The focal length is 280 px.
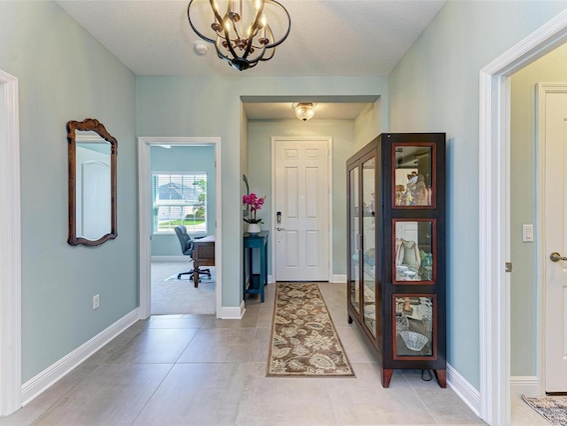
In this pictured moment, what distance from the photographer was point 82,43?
2405 millimetres

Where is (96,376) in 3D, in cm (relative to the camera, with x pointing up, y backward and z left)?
(-123, -215, 141)

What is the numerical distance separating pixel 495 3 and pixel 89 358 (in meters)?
3.80

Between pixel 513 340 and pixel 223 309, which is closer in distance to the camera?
pixel 513 340

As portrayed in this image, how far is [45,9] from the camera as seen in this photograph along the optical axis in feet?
6.61

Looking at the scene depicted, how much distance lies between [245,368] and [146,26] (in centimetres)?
291

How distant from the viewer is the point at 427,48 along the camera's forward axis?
234 cm

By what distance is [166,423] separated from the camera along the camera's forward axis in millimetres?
1672

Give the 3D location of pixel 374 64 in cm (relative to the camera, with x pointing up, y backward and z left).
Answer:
(157, -298, -97)

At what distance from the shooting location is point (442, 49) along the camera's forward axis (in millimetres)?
2122

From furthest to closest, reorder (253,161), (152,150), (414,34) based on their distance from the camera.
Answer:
(152,150) → (253,161) → (414,34)

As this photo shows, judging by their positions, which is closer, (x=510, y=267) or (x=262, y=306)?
(x=510, y=267)

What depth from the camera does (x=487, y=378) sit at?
5.40 ft

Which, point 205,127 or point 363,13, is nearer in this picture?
point 363,13

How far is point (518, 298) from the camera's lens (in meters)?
1.84

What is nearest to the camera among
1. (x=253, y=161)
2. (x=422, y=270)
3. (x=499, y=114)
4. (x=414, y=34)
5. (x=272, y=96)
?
(x=499, y=114)

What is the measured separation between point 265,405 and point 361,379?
2.47 feet

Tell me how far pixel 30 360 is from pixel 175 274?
383 centimetres

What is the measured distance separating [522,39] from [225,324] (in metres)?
3.26

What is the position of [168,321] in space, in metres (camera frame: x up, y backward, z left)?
(-1.23, -3.23, 1.31)

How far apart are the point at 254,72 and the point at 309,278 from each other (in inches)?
127

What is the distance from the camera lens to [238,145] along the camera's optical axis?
326 cm

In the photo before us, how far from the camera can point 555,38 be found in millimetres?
1255
